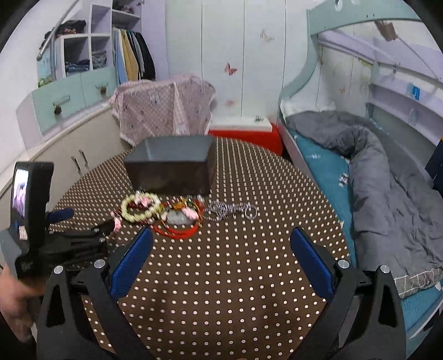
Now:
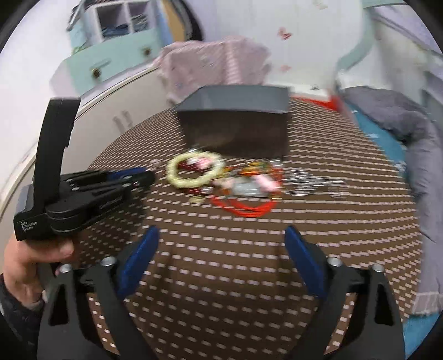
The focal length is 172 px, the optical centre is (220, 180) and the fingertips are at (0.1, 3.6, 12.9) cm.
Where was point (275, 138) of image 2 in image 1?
[199, 179]
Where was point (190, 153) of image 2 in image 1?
[137, 195]
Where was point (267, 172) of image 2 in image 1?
[192, 206]
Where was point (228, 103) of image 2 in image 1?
[165, 154]
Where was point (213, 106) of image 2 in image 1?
[154, 157]
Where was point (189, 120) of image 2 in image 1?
[136, 169]
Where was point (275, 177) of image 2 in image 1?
[199, 209]
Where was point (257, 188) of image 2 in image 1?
[184, 218]
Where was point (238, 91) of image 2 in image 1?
[174, 142]
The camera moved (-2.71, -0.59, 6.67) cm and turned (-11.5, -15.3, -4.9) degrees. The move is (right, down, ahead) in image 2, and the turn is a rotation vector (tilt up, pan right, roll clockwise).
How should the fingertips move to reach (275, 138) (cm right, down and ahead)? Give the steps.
Match in image 1: (199, 179)
Lens distortion: too large to triangulate
Estimated depth ≈ 18.0 cm
Right of the camera ≈ 6.1 cm
Down from the camera ≈ -4.7 cm
Offset = (right, down, depth) − fingertips = (6.1, -4.7, 18.0) − (0.1, 3.6, 12.9) = (6.0, -8.3, 5.1) cm
Between the fingers? no
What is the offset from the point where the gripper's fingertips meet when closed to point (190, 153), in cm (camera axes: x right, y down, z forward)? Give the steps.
Match in image 1: (137, 195)
Lens distortion: small
Corrected for the turn = (137, 195) rotated by (11.5, 15.3, 4.9) degrees = (189, 156)
Shift in y = 156 − 153 = 3 px, too small to triangulate
Estimated depth ≈ 23.3 cm
Right of the camera = (x − centre x) × depth / focal length = (190 − 220) × 23.3 / 172 = -4.1 cm
Down from the camera = (y − centre y) × depth / focal length = (153 − 180) × 23.3 / 172 = -3.7 cm
Offset = (right, down, depth) − fingertips = (-4.1, -3.7, 23.3) − (0.1, 3.6, 12.9) = (-4.2, -7.3, 10.4) cm
Between the fingers? no
